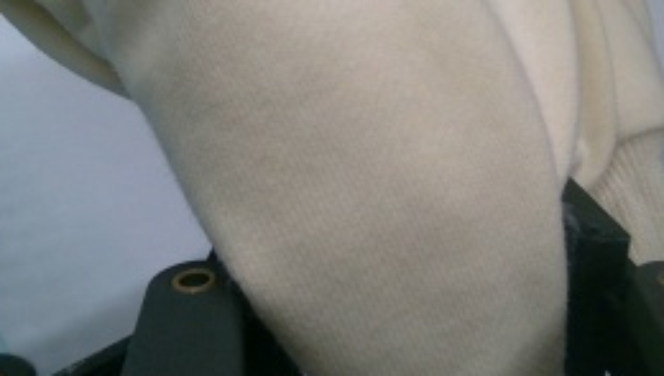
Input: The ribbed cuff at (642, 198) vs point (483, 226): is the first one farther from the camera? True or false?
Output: True
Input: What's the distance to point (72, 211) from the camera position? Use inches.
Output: ~10.2 inches
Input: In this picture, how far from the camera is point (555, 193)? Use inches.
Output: ~3.1 inches
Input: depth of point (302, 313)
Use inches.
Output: ~2.9 inches
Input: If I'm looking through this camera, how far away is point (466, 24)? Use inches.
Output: ~2.9 inches
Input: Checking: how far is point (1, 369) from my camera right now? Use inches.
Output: ~2.5 inches
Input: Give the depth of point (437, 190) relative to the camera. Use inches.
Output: ~2.8 inches
